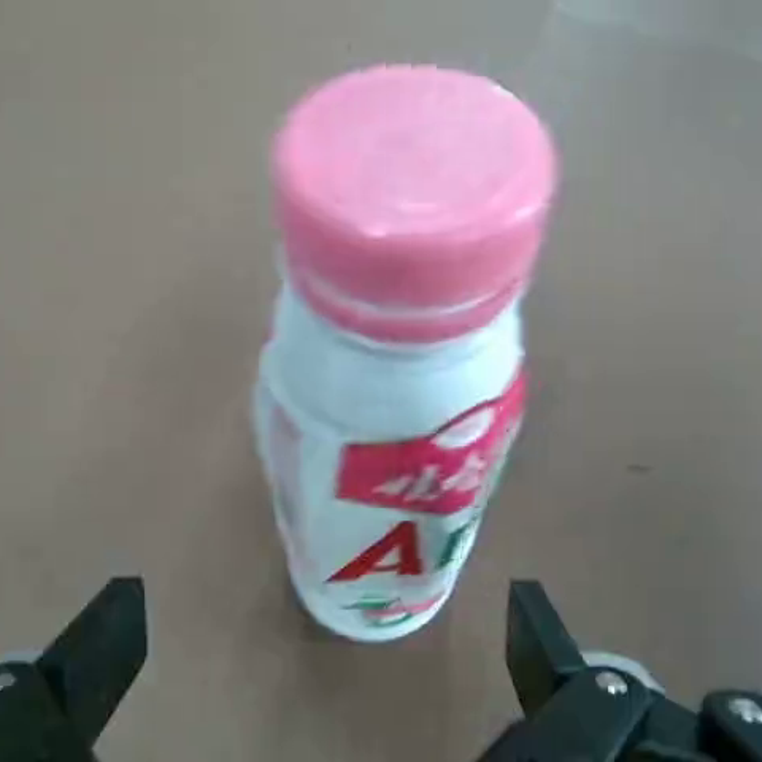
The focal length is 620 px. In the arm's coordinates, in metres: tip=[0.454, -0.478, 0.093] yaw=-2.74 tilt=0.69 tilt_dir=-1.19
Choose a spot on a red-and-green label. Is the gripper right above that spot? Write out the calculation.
Red-and-green label: at (400, 478)
Where the gripper would land: (342, 654)
Offset right in the image ≈ 0.016 m
Offset up in the image ≈ 0.009 m
Image right, in the arm's axes = (cos(yaw), sin(yaw)) = (cos(-2.74), sin(-2.74)) = (-0.920, -0.391)
Image up, in the arm's axes = (-sin(yaw), cos(yaw)) = (0.391, -0.920)
Move = offset right × image right + offset up × image up = 0.016 × (-0.920, -0.391) + 0.009 × (0.391, -0.920) = (-0.011, -0.015) m
New position = tip + move = (0.454, -0.478) + (-0.011, -0.015) = (0.443, -0.493) m
Distance to move = √((-0.011)² + (-0.015)²) = 0.019 m
Lined up (within 0.02 m)? 0.019 < 0.02, so yes
